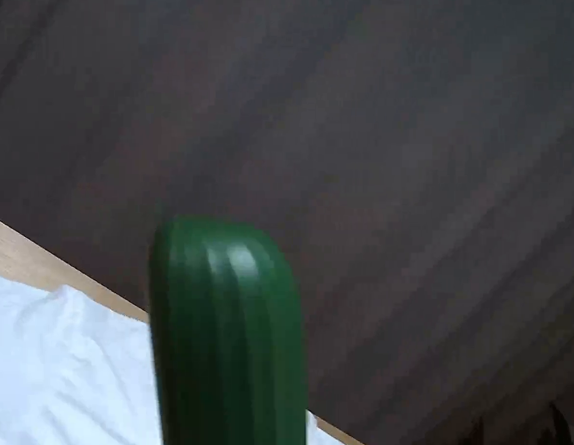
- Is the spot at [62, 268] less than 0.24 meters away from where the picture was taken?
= no
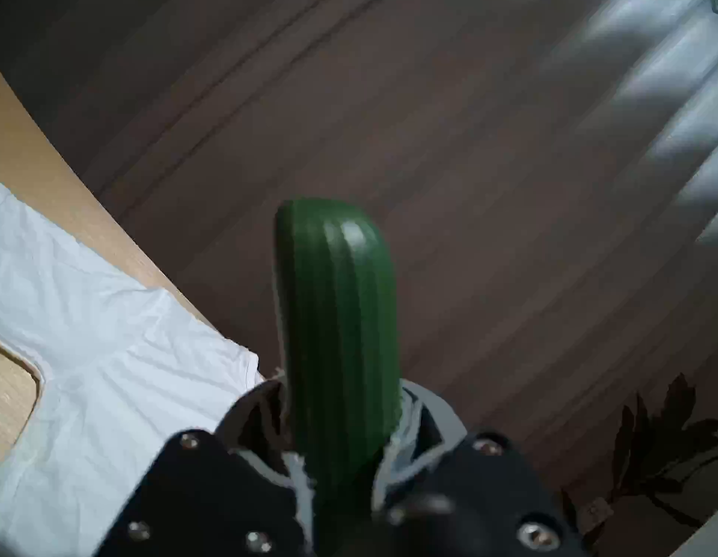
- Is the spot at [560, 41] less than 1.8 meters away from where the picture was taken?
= yes
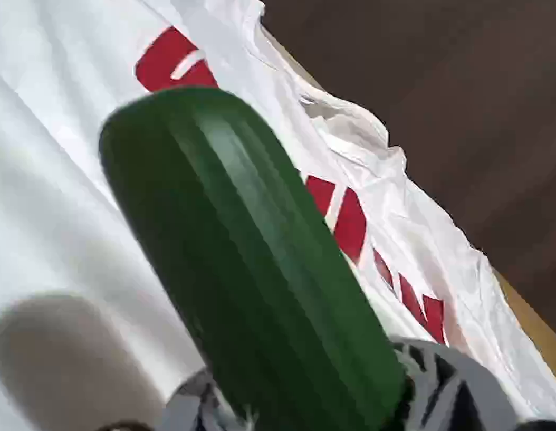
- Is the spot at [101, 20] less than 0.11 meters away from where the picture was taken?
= no
